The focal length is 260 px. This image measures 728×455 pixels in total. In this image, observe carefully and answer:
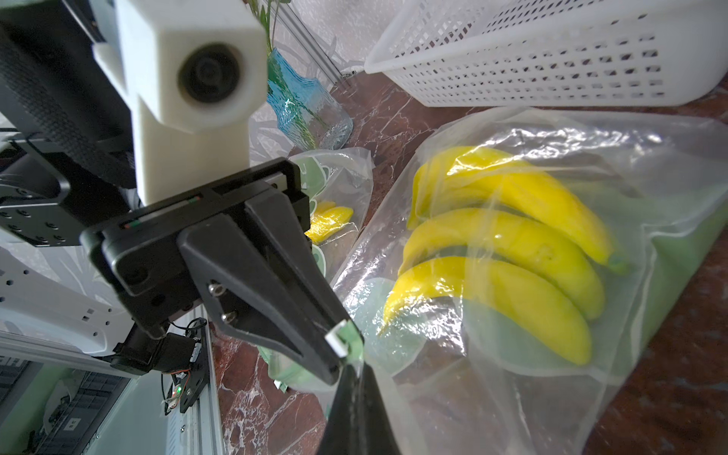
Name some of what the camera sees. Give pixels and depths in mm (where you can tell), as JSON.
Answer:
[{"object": "white basket", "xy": [552, 59], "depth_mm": 187}, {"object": "zip-top bag", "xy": [512, 393]}, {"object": "bananas", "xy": [492, 243]}]

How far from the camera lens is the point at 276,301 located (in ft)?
0.330

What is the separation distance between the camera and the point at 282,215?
0.399ft

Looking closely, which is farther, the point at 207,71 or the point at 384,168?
the point at 384,168

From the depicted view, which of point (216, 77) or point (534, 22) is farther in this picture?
point (534, 22)

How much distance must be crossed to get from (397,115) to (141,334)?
0.564 meters

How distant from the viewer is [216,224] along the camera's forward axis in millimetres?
107

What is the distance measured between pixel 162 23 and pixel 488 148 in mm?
208

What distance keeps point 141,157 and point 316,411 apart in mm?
265

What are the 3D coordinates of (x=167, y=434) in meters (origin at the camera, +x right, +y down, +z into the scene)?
(-0.332, 0.337, 0.450)

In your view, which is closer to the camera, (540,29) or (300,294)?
(300,294)

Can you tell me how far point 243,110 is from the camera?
3.47 inches

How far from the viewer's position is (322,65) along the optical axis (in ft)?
2.632

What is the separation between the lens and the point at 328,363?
96mm

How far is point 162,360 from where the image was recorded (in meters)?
0.460

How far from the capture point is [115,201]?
0.181m

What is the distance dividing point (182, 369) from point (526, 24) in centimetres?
65.5

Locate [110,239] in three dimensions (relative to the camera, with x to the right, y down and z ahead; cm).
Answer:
(-9.3, 0.4, 9.7)
